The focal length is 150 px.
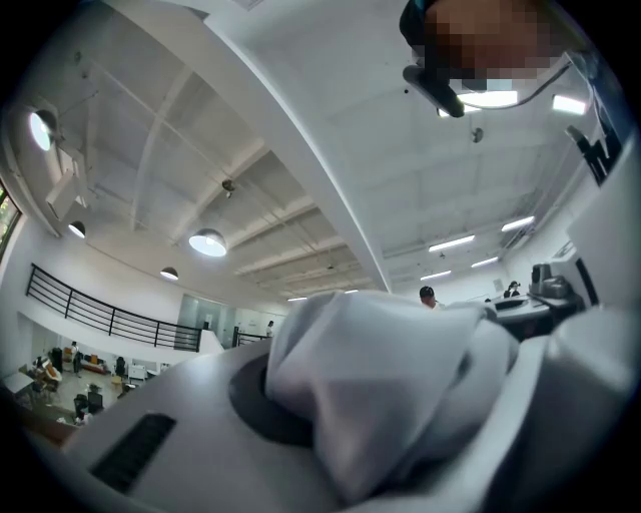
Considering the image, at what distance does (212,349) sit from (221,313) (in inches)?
74.71

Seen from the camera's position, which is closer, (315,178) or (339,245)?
(315,178)

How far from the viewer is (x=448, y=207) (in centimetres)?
311.7

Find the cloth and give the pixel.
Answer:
[386,377]

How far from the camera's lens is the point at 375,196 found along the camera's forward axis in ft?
9.958

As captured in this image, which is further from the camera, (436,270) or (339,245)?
(436,270)

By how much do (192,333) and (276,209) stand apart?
5.444 meters

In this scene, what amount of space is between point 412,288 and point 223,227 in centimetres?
730.4

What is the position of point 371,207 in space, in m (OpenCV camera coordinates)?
(1.203, -1.123, 3.318)

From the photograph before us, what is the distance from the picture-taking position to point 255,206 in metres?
3.231

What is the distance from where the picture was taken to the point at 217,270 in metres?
5.428

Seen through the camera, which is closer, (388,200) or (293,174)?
(293,174)

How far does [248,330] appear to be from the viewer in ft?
20.046

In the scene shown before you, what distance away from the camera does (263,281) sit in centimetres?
673.2

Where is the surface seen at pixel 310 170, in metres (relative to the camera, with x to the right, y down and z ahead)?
(-0.055, -0.565, 0.919)

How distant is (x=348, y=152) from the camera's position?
220.4 centimetres

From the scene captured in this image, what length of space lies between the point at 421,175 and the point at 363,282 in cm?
493.8

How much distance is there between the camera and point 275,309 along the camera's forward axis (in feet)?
24.777
